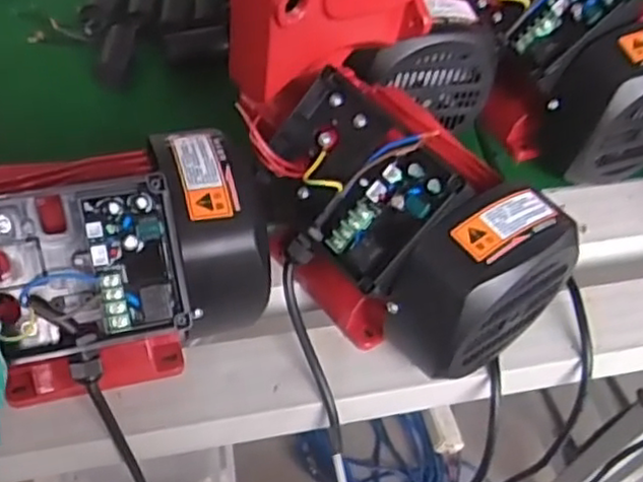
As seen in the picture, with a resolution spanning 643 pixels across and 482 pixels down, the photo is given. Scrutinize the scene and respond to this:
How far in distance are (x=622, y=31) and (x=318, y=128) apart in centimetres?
25.6

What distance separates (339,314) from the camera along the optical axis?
48.5cm

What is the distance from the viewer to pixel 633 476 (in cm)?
112.7

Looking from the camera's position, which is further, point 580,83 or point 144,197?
point 580,83

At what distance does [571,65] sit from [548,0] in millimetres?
60

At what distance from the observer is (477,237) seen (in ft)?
1.31

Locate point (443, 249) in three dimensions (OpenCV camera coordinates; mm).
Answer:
(68, 8, 400)

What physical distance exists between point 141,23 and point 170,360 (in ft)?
1.19

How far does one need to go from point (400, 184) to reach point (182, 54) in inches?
12.17

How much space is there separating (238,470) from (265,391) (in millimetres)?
730

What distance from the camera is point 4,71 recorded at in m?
0.63

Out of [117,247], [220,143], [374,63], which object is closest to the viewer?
[117,247]

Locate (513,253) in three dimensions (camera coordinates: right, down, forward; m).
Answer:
(0.106, 0.011, 0.395)

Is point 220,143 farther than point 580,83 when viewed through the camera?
No

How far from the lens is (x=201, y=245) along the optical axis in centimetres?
38.0

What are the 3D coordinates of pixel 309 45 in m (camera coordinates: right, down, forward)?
(-0.011, -0.115, 0.446)

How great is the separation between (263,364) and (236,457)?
718 mm

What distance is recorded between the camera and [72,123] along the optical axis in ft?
1.95

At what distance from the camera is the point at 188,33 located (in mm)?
648

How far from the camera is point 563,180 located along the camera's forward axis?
0.61m

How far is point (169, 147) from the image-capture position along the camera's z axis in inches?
16.11

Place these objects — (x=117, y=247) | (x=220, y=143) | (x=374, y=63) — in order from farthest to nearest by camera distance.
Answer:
(x=374, y=63)
(x=220, y=143)
(x=117, y=247)
